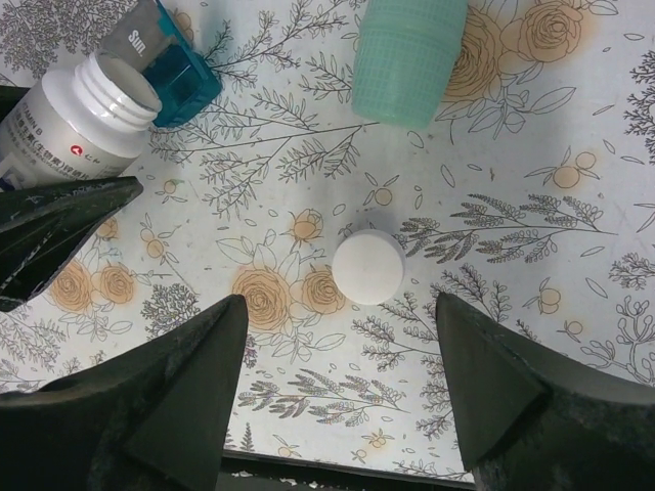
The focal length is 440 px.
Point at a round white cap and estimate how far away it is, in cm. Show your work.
Location: (369, 256)
Edge pixels: (368, 229), (368, 304)
Apparent size = 304 - 229 = 75 px
Actual size: about 4.0 cm
Distance = focal length * actual size / apparent size = 440 * 4.0 / 75 = 23.5 cm
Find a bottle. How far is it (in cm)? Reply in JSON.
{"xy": [72, 135], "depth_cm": 18.9}
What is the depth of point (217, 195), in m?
0.263
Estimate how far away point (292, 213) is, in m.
0.253
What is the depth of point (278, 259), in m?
0.261
